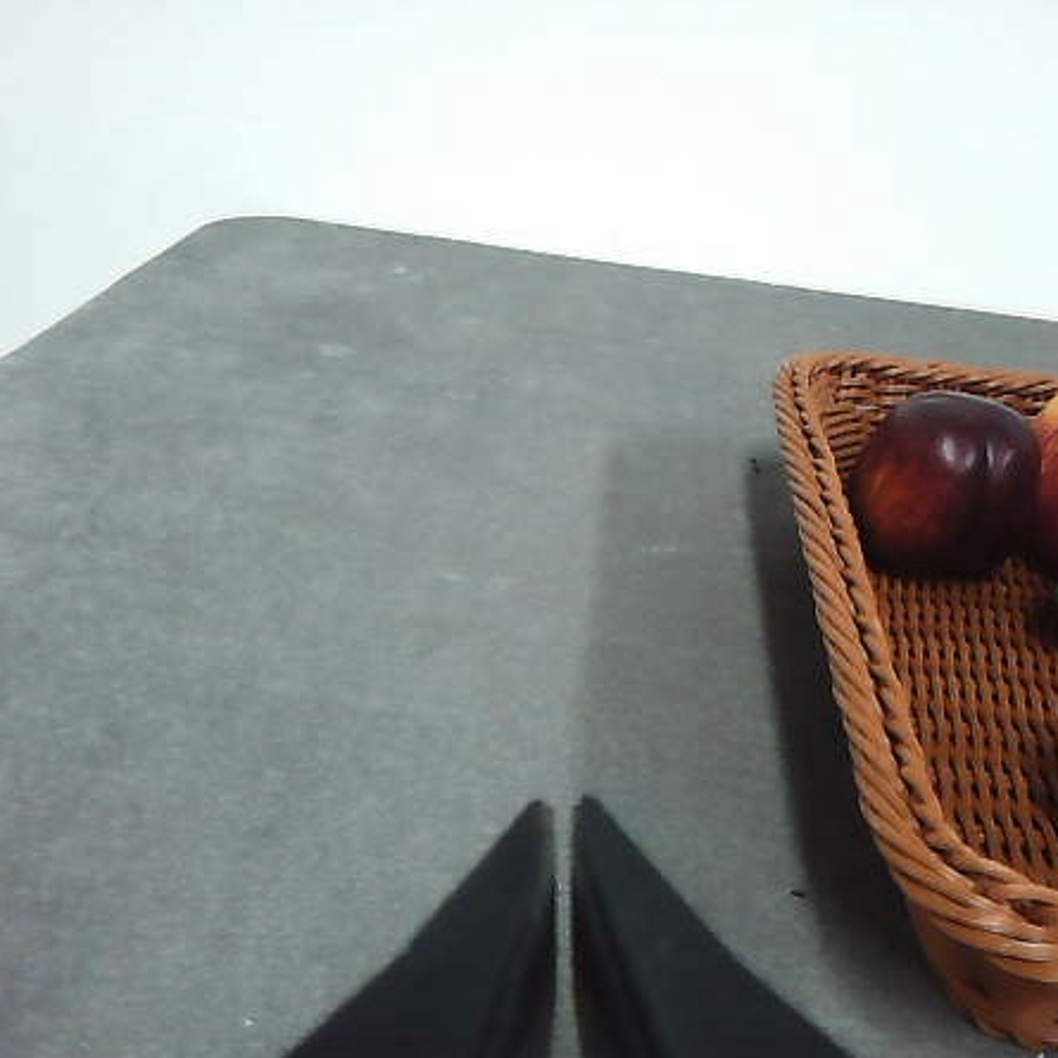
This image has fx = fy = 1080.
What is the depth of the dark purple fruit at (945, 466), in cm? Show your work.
Actual size ≈ 6.3 cm
Opposite edges: (945, 393), (945, 576)
Size in the image = 576 - 393 = 183 px
Distance from the camera = focal length × actual size / size in the image = 1080 × 6.3 / 183 = 37.2 cm
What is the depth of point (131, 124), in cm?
68.2
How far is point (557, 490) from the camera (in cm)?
43.7
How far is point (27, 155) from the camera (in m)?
0.692
